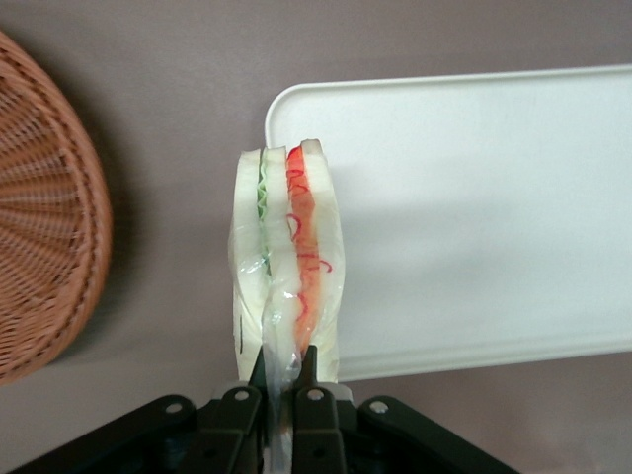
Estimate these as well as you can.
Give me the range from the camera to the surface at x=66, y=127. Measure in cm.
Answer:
roughly 25.1 cm
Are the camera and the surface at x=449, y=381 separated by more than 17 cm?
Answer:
yes
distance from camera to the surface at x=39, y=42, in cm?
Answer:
roughly 28.9 cm
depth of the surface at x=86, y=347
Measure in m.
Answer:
roughly 0.347 m
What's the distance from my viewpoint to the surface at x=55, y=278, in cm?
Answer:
roughly 31.6 cm
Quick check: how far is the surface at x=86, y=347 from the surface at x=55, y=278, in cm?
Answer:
roughly 7.3 cm
